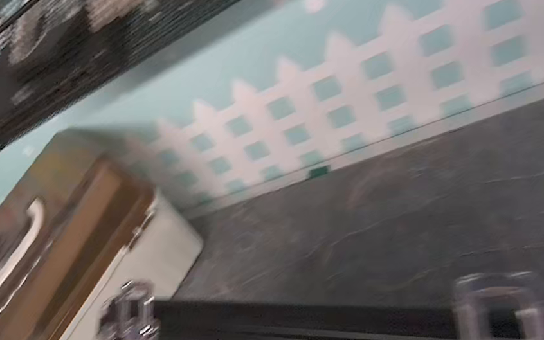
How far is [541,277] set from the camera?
43.9 cm

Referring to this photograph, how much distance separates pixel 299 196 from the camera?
0.601 m

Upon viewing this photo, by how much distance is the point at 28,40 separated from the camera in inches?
11.61

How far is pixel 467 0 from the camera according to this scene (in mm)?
493

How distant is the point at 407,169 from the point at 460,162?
0.053 metres

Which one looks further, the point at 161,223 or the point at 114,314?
the point at 161,223

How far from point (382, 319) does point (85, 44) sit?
251 millimetres

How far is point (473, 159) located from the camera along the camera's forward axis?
0.530 meters

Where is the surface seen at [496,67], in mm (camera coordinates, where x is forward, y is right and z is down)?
(554, 238, -107)

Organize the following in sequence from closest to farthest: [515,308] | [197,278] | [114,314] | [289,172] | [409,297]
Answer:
[515,308], [114,314], [409,297], [197,278], [289,172]

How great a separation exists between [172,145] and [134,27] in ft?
1.103

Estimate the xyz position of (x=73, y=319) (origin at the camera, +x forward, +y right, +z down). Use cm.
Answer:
(46.0, -23.0, 16.2)

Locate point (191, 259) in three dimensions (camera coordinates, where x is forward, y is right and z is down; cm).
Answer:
(59.5, -11.7, 11.7)

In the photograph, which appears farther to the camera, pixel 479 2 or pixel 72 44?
pixel 479 2

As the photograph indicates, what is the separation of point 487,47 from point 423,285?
0.251 meters

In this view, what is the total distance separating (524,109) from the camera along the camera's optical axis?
540 millimetres

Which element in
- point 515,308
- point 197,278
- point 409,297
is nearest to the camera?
point 515,308

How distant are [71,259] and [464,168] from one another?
44.6 centimetres

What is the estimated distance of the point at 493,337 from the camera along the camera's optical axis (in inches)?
7.84

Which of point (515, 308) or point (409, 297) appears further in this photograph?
point (409, 297)

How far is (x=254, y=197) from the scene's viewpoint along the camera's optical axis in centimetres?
63.7

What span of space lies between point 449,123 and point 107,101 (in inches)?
16.86

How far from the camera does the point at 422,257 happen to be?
490 millimetres
